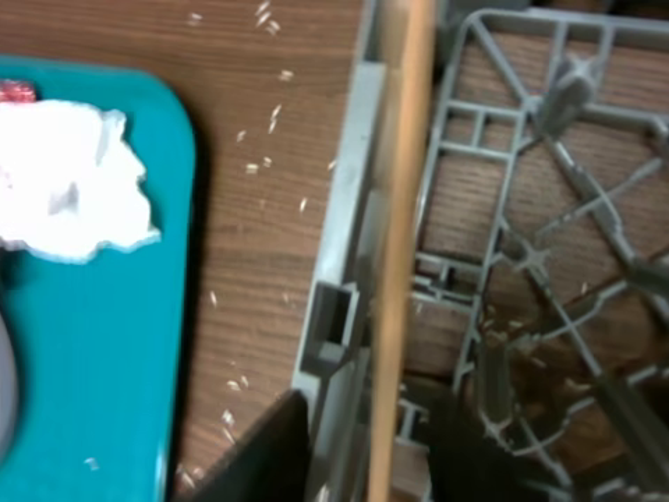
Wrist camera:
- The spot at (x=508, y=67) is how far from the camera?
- Roughly 7.7 inches from the viewpoint.
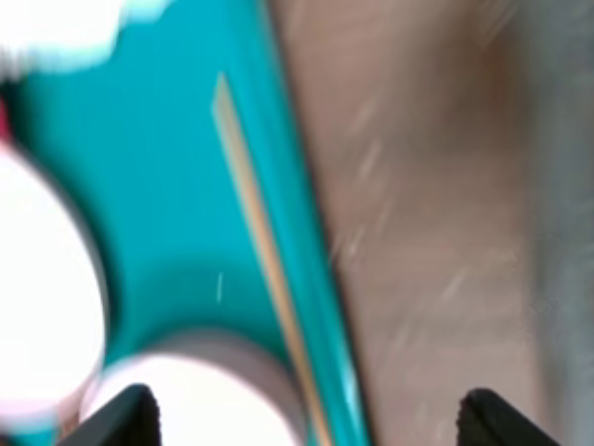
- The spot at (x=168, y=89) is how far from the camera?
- Roughly 11.7 inches from the viewpoint.
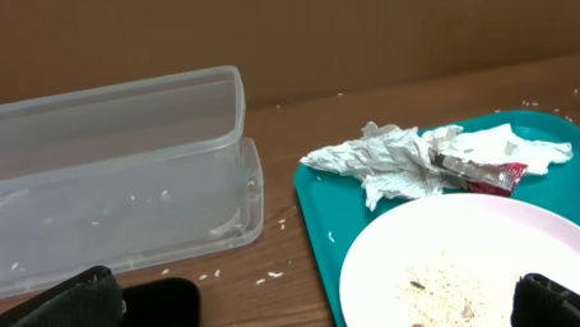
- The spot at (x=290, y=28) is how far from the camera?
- Roughly 22.1 inches from the viewpoint.
